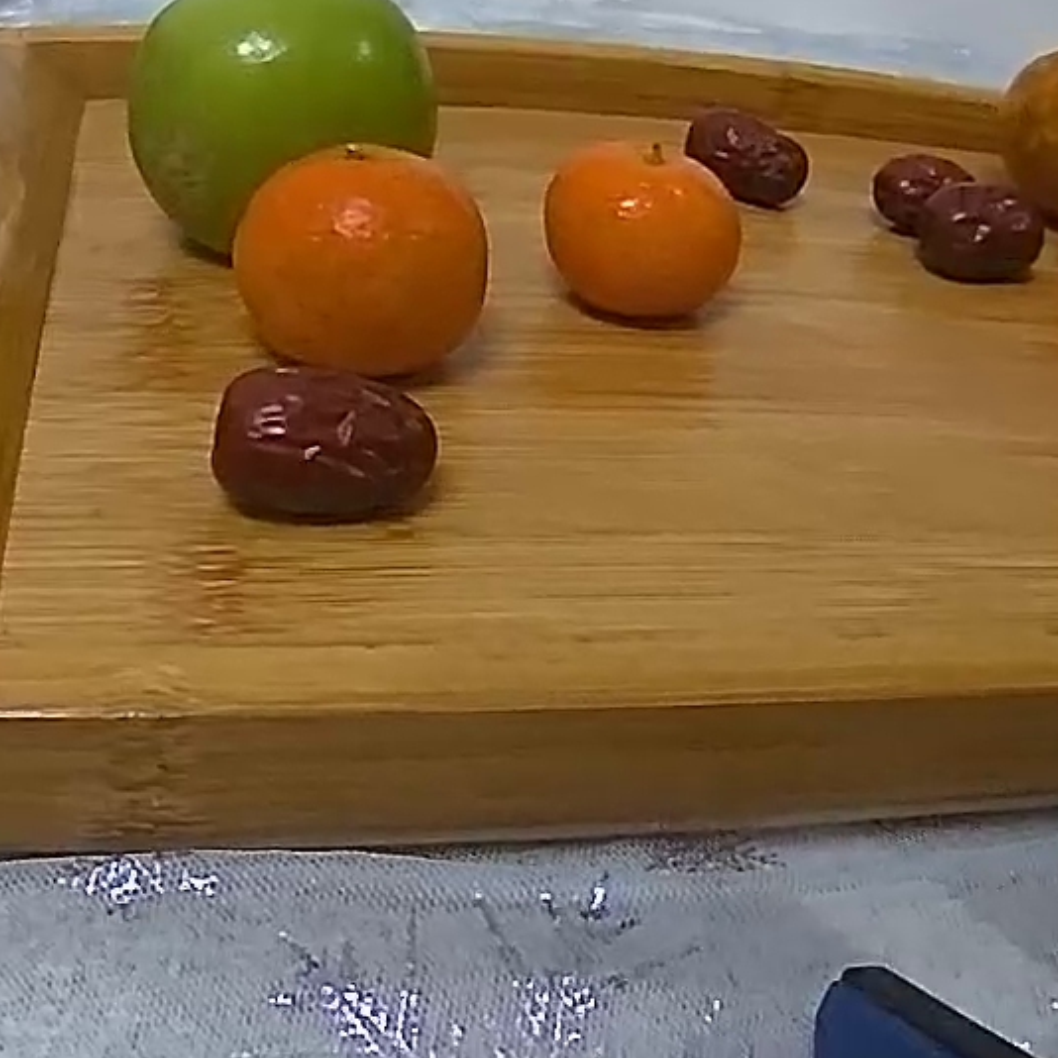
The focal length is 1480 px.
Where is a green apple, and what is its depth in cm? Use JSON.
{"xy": [272, 62], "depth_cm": 24.5}
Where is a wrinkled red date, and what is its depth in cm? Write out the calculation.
Location: (327, 446)
Opposite edges: (215, 435), (435, 457)
Apparent span = sqrt((435 - 215)^2 + (457 - 435)^2) = 221 px
Actual span ≈ 3.1 cm
Distance from the camera = focal length * actual span / apparent span = 1480 * 3.1 / 221 = 20.8 cm
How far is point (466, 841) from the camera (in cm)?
16.6
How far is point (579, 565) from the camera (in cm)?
20.4
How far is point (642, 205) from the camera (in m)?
0.251
